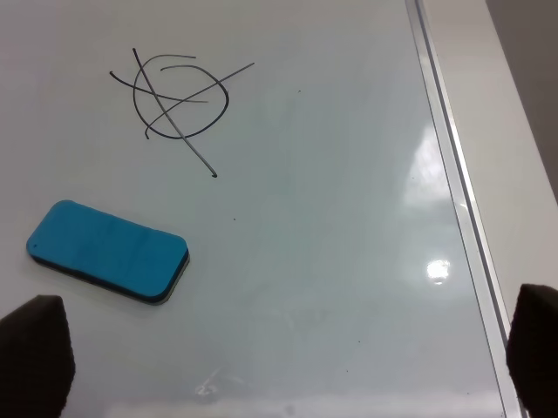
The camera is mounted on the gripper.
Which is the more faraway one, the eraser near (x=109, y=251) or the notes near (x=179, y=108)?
Farther: the notes
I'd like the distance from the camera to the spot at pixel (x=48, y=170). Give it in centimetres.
It's 44.0cm away.
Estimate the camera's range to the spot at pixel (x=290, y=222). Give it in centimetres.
Roughly 42.5cm from the viewpoint.
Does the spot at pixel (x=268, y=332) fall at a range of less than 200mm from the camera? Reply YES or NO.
NO
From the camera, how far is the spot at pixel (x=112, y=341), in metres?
Depth: 0.366m.
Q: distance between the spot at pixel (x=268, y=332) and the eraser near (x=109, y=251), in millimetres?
Best guess: 128mm.
